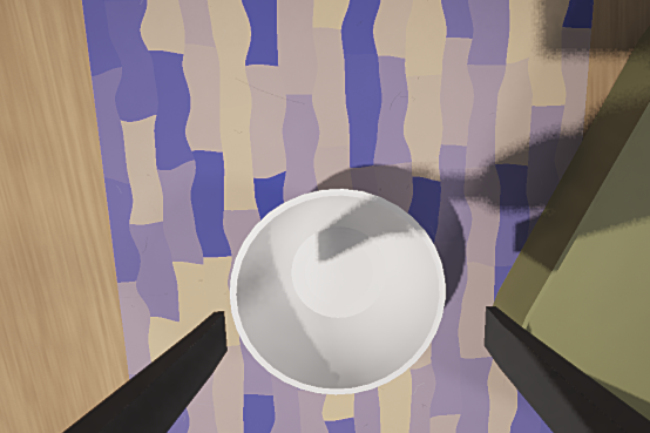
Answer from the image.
| the surface at (456, 285) vs the bowl at (337, 291) nearest fingers | bowl at (337, 291) |
| required vertical fingertip shift to the surface at (191, 197), wrist frame (mm) | up: 44 |
| the surface at (191, 197) sideways correction (mm) | left: 93 |
| camera range to the surface at (191, 197) (mm) | 211 |
